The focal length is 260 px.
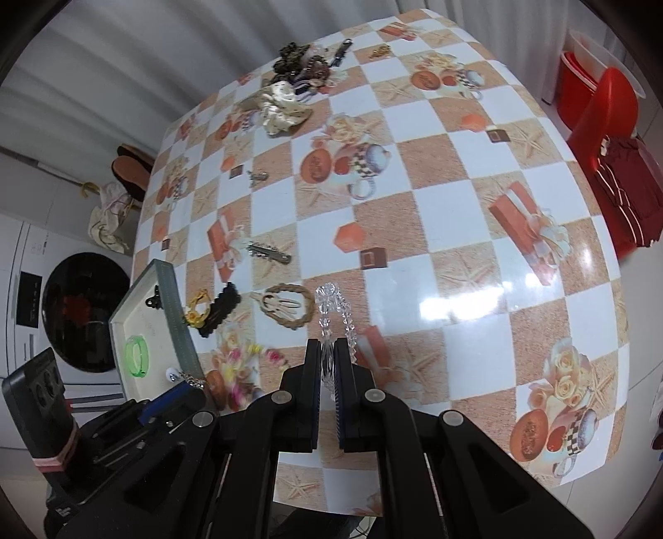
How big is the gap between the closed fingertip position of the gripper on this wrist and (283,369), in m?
0.14

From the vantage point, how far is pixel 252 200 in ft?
1.02

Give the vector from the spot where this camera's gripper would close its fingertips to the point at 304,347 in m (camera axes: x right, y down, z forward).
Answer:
(-0.021, 0.027, 0.117)

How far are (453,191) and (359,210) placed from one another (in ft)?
0.32

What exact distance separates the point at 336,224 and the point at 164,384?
341 mm

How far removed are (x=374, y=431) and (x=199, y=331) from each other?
0.29 m

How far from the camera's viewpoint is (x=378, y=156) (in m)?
0.25

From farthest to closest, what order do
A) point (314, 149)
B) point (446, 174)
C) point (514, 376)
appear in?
point (314, 149) > point (446, 174) > point (514, 376)

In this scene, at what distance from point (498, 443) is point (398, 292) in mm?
175

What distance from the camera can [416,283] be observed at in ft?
0.70

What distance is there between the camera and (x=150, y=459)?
0.04 meters

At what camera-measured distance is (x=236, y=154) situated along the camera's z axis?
1.139 feet

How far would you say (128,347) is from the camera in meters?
0.35

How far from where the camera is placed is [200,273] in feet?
1.06

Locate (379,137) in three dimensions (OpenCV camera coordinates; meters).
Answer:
(0.063, -0.168, 0.255)

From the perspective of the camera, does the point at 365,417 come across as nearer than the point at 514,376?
Yes

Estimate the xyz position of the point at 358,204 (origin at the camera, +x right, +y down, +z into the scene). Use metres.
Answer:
(0.034, -0.080, 0.250)

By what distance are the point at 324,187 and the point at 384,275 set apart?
0.12 meters

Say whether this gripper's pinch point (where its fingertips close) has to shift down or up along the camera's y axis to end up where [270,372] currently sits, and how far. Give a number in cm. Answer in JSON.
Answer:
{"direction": "down", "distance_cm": 5.7}

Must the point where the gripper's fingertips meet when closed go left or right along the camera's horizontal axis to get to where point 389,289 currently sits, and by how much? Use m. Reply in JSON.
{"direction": "right", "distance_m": 0.057}

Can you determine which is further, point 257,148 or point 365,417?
point 257,148

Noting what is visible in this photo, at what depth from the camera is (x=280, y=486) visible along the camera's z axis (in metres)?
0.22

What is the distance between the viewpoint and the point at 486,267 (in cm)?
19.2

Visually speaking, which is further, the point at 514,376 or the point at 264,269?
the point at 264,269

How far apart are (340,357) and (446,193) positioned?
0.650 ft

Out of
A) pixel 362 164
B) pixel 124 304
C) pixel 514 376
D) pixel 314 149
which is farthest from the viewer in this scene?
pixel 124 304

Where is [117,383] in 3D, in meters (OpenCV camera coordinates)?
(-0.876, 0.424, 0.753)
